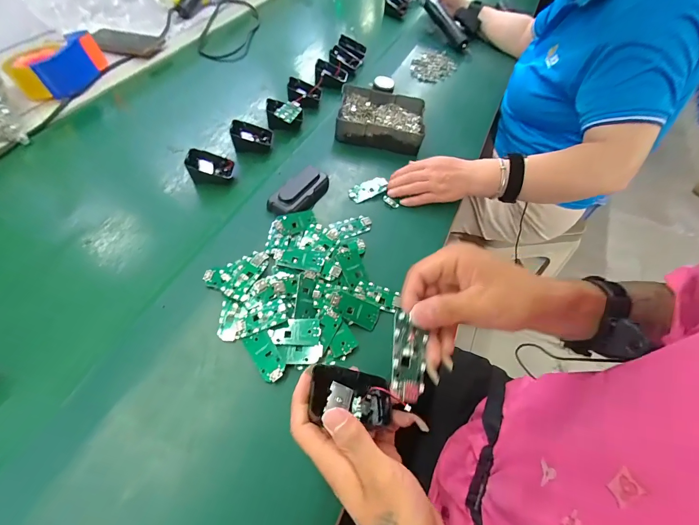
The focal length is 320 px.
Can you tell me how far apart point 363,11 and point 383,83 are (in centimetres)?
101.3

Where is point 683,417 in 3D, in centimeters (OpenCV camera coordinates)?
(20.3, 9.4, 19.6)

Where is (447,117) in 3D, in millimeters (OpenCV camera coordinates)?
(241, -358, 799)

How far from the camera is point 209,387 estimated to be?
353mm

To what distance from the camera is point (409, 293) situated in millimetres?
268

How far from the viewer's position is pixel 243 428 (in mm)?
351

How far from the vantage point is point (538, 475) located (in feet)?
0.954

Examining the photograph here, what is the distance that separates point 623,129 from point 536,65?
0.257 m

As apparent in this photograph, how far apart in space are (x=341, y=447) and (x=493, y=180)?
460 millimetres

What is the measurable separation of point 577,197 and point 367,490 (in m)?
0.524

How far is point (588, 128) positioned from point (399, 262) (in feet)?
1.187

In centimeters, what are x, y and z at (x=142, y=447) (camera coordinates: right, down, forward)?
(-20.8, 18.5, 32.5)

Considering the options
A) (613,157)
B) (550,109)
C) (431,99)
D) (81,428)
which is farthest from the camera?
(431,99)

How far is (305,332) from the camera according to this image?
0.383 m

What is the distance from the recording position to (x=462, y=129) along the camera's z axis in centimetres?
82.0

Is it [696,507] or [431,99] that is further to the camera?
[431,99]

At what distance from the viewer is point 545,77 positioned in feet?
2.018

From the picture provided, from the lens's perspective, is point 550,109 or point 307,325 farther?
point 550,109

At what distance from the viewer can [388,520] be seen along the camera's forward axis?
20.0 cm

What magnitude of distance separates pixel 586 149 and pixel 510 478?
462 mm

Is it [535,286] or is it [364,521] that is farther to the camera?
[535,286]

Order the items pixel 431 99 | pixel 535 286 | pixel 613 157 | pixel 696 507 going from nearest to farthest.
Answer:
pixel 696 507, pixel 535 286, pixel 613 157, pixel 431 99

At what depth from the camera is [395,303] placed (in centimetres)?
42.8
